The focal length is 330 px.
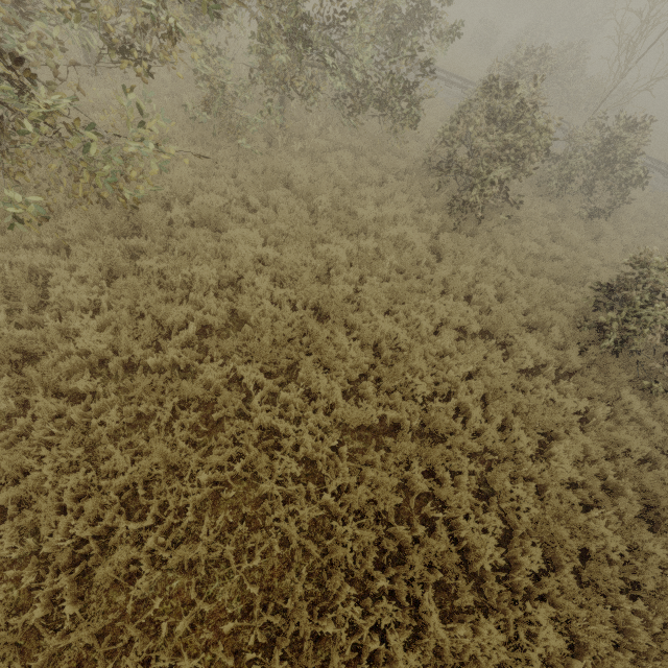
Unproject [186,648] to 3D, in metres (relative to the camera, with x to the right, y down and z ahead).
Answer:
(-1.74, 3.72, 3.95)

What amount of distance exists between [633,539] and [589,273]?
27.3ft

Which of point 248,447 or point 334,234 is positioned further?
point 334,234

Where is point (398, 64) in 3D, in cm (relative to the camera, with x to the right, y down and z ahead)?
(341, -1435, 1777)

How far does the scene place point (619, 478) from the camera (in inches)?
266

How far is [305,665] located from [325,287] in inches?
237

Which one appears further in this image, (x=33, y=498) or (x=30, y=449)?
(x=30, y=449)

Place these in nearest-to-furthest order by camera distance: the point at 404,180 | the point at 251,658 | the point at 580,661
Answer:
1. the point at 251,658
2. the point at 580,661
3. the point at 404,180

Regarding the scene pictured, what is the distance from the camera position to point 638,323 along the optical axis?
25.2 ft

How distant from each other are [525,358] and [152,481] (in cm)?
814

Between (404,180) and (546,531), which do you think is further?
(404,180)

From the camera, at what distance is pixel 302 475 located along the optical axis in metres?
5.39

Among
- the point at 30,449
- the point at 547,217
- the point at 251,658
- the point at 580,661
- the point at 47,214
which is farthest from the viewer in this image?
the point at 547,217

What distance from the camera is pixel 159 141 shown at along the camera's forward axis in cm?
528

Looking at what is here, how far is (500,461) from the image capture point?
646 cm

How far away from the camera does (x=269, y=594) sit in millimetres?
4426

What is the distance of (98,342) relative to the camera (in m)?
5.23

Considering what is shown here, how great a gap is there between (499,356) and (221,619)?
7.07 m

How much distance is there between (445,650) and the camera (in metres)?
4.35

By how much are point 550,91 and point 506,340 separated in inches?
894

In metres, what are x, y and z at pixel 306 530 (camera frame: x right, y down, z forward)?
(-0.41, 2.92, 4.96)

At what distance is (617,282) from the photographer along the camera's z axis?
9523mm
